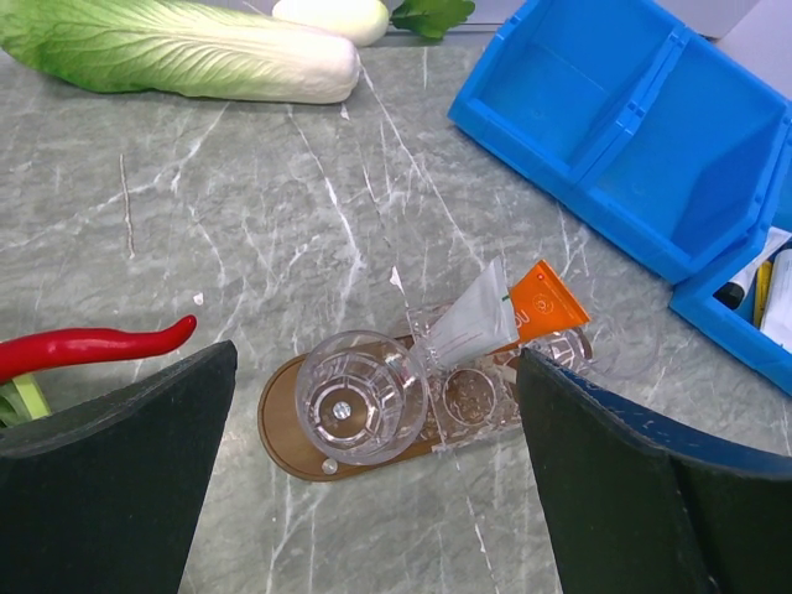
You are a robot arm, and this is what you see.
The z-distance from the camera to the red chili at (31, 353) is 0.27 m.
I need to move sideways to line up with the red chili at (31, 353), and the move is 0.20 m to the left.
